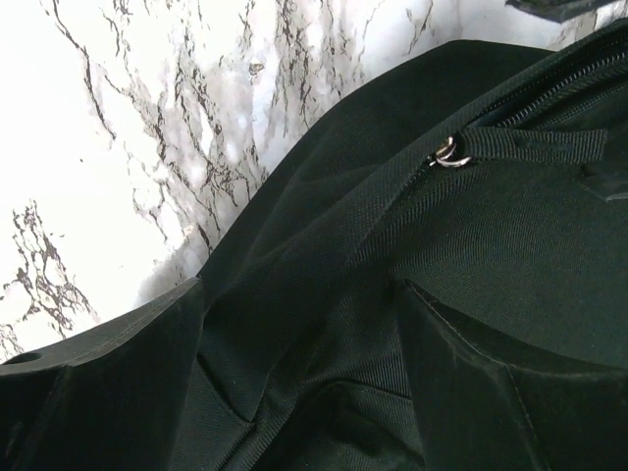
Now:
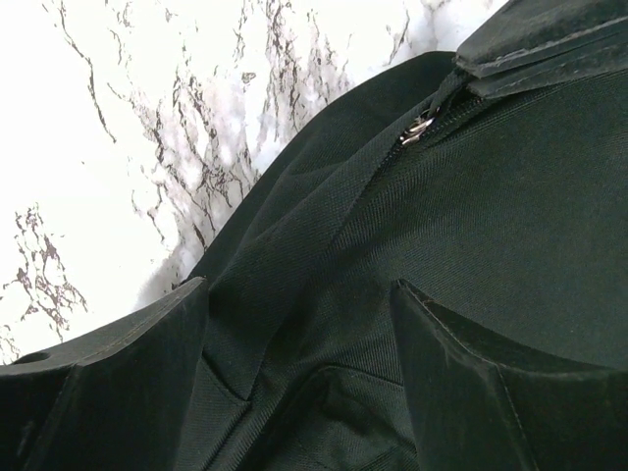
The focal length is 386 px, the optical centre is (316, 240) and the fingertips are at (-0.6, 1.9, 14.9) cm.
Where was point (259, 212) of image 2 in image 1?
[269, 219]
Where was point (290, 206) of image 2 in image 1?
[302, 222]
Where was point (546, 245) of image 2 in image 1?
[567, 259]
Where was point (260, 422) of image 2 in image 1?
[265, 443]
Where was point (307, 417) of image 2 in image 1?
[314, 438]
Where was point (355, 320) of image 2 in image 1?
[367, 337]
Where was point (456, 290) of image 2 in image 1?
[472, 304]
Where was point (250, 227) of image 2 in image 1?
[260, 234]
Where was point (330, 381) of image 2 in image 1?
[339, 396]
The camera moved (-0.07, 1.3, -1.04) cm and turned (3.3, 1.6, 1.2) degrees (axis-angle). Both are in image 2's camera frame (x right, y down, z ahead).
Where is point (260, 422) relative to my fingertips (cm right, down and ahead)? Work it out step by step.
Same point in image 1: (265, 443)
Lens distortion: small
Corrected for the turn = (265, 443) rotated by (-3.3, -1.6, -1.2) degrees = (257, 474)
Shift in y = 474 − 422 = 52 px
Pixels from centre = 474 − 240 = 234 px
Depth = (focal length × move down − pixels from centre × move ahead) / shift = (386 × 1.3 − 234 × (-1.04)) / 52 = (501.8 − (-243.36)) / 52 = 745.16 / 52 = 14.3 cm
Right of the camera = (x − centre x) × depth / focal length = (260 − 316) × 14.3 / 386 = -2.1 cm
Down from the camera = (y − centre y) × depth / focal length = (422 − 240) × 14.3 / 386 = 6.7 cm
Offset = (right, down, depth) − fingertips = (-2.1, 6.7, 14.3) − (-0.6, 1.9, 14.9) = (-1.5, 4.8, -0.6) cm
Between the fingers? no
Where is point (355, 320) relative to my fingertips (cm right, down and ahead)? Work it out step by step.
Same point in image 1: (367, 337)
Lens distortion: small
Corrected for the turn = (367, 337) rotated by (-3.3, -1.6, -1.2) degrees = (359, 360)
Shift in y = 360 − 320 = 40 px
Pixels from centre = 360 − 240 = 120 px
Depth = (focal length × move down − pixels from centre × move ahead) / shift = (386 × 1.3 − 120 × (-1.04)) / 40 = (501.8 − (-124.8)) / 40 = 626.6 / 40 = 15.7 cm
Right of the camera = (x − centre x) × depth / focal length = (355 − 316) × 15.7 / 386 = 1.6 cm
Down from the camera = (y − centre y) × depth / focal length = (320 − 240) × 15.7 / 386 = 3.3 cm
Offset = (right, down, depth) − fingertips = (1.6, 3.3, 15.7) − (-0.6, 1.9, 14.9) = (2.2, 1.4, 0.8) cm
Between the fingers? maybe
